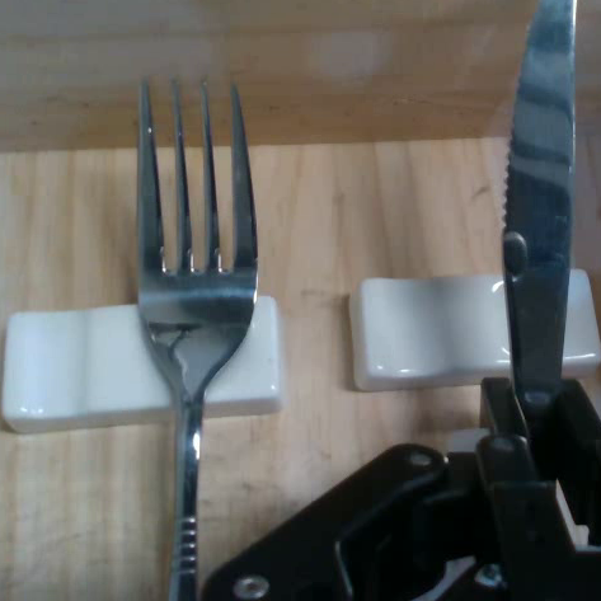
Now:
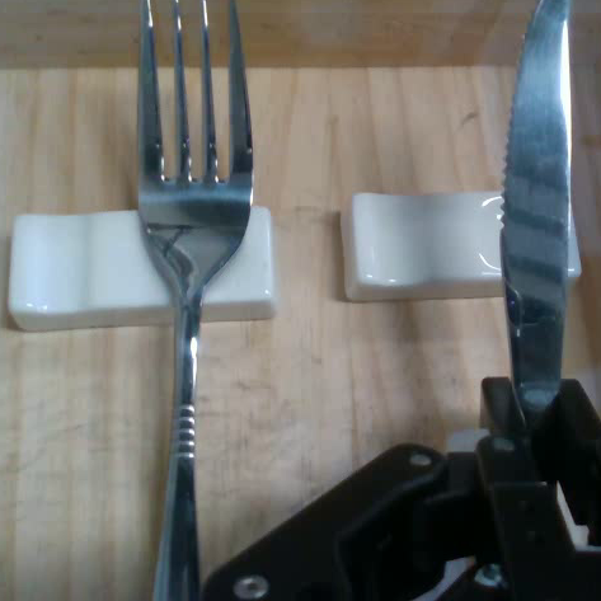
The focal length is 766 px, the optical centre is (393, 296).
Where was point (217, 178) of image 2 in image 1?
[221, 269]
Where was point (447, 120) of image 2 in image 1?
[458, 194]
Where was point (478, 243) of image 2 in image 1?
[493, 328]
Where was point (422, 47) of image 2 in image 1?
[431, 122]
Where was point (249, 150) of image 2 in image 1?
[253, 241]
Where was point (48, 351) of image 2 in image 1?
[45, 454]
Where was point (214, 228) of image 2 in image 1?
[216, 325]
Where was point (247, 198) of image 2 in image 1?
[250, 294]
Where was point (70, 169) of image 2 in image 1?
[68, 258]
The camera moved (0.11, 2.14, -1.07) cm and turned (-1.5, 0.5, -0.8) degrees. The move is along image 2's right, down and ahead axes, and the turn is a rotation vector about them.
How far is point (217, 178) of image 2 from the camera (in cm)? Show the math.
Match in image 1: (221, 269)
Lens distortion: small
With the camera's turn undone = (221, 269) rotated by (1.5, -0.5, 0.8) degrees = (214, 246)
Disparity in y = 246 - 178 = 68 px
Pixels from centre = 246 - 296 = -50 px
Depth = (focal length * move down - pixels from centre * move ahead) / disparity = (766 * 2.14 - (-50) * (-1.07)) / 68 = (1639.24 - 53.5) / 68 = 1585.74 / 68 = 23.3 cm
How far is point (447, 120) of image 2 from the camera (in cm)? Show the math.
Match in image 1: (458, 194)
Lens distortion: small
With the camera's turn undone = (458, 194) rotated by (1.5, -0.5, 0.8) degrees = (453, 174)
Disparity in y = 174 - 120 = 54 px
Pixels from centre = 174 - 296 = -122 px
Depth = (focal length * move down - pixels from centre * move ahead) / disparity = (766 * 2.14 - (-122) * (-1.07)) / 54 = (1639.24 - 130.54) / 54 = 1508.7 / 54 = 27.9 cm
